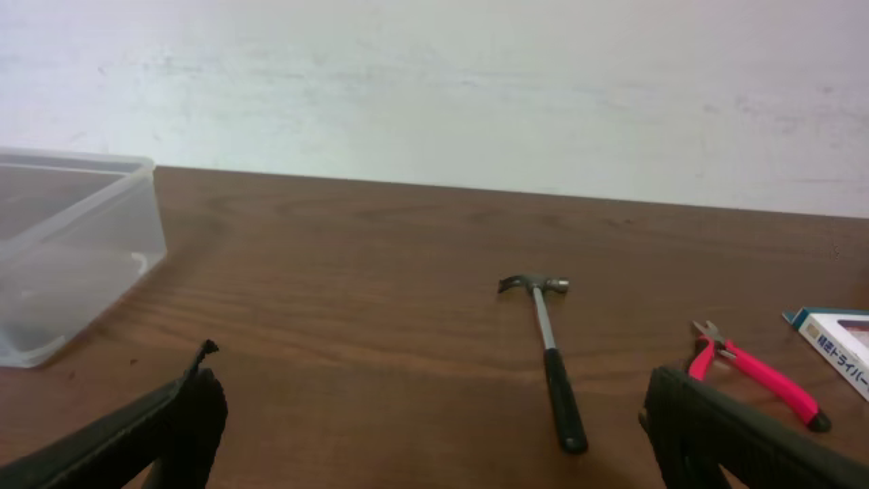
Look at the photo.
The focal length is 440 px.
(1) How far must the jaws travel forward to reach the level of the container at pixel (83, 243) in millimetres?
Solution: 223 mm.
(2) Please report the left/right offset of the hammer at pixel (538, 284) from the gripper. Report lengths in millimetres.
Solution: Right: 99 mm.
(3) If I wanted my jaws lined up with the container at pixel (83, 243), how far would I slide sideways in millimetres?
Solution: Left: 262 mm.
(4) depth from camera for the hammer at pixel (538, 284)
Report lengths in millimetres.
Solution: 412 mm.
